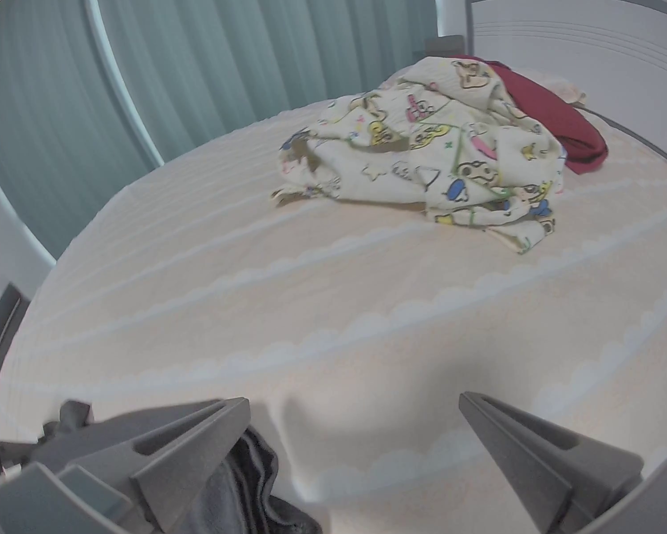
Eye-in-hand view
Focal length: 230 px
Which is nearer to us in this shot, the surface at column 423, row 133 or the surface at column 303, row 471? the surface at column 303, row 471
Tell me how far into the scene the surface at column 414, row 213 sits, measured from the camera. approximately 0.197 metres
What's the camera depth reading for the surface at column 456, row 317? approximately 0.123 metres
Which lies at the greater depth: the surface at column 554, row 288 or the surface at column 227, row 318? the surface at column 227, row 318
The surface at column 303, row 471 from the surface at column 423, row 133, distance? approximately 0.268 metres
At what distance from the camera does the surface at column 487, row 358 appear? approximately 0.102 metres
